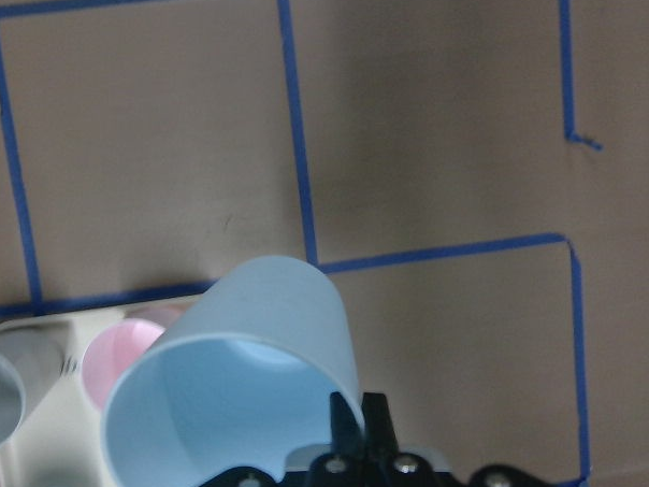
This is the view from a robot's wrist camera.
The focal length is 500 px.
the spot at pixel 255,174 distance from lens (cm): 43
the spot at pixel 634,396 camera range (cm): 48
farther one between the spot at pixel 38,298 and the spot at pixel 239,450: spot at pixel 38,298
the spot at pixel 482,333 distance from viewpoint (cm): 46
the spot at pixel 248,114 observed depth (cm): 43
